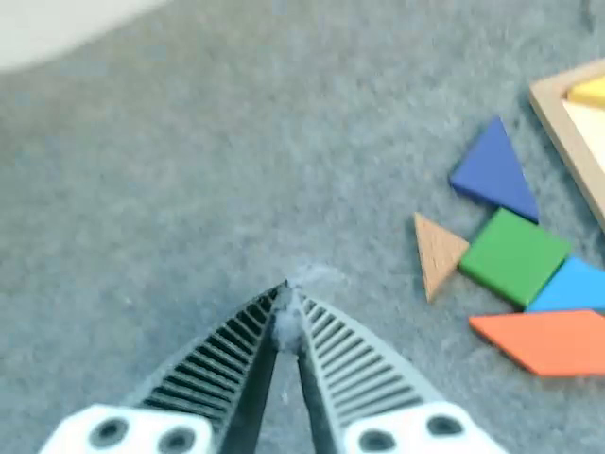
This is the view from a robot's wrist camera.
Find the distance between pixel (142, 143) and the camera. 13.8 inches
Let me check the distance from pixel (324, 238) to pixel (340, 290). 1.3 inches
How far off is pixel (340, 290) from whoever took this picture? 9.1 inches
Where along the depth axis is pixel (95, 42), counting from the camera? 17.5 inches
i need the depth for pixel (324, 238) 9.8 inches
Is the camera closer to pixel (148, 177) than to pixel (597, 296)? no
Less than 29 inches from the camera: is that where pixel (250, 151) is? yes
